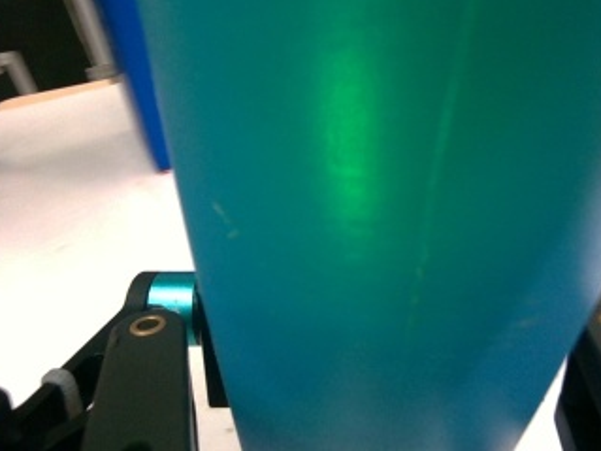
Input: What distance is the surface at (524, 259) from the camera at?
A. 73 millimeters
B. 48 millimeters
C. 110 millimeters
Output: B
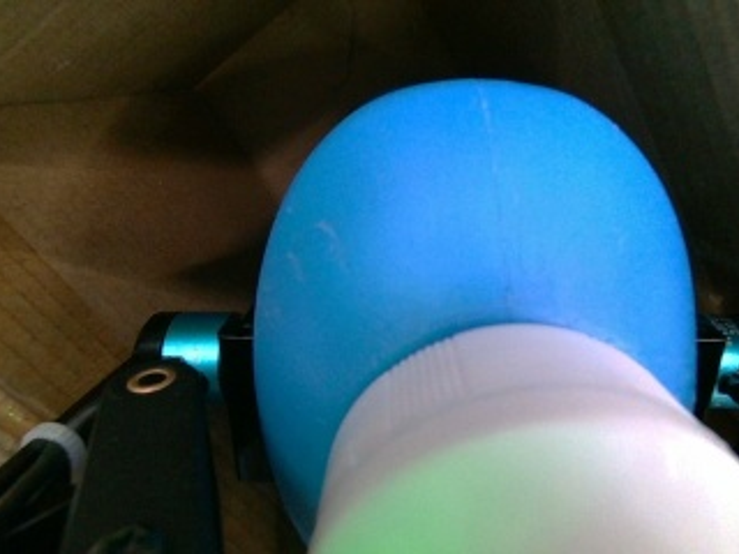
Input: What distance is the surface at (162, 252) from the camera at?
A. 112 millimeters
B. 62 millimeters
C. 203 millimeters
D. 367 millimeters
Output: A
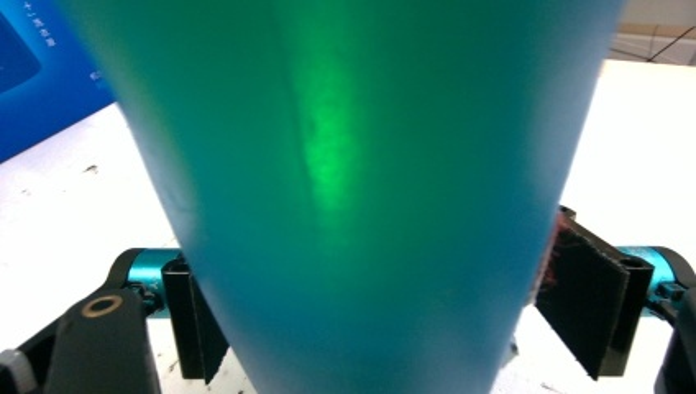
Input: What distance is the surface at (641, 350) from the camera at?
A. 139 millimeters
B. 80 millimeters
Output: A
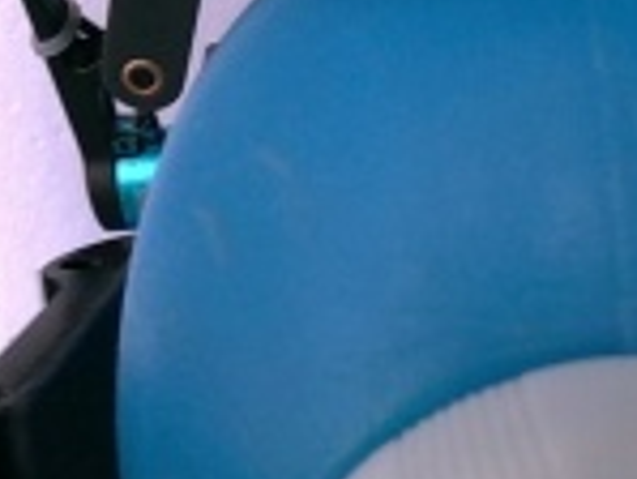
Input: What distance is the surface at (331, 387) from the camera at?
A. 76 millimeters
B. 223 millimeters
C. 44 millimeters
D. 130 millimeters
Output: A
